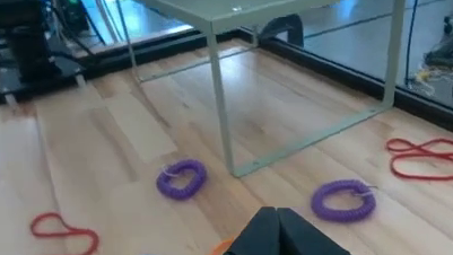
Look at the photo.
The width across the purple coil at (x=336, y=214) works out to 5.3 cm.
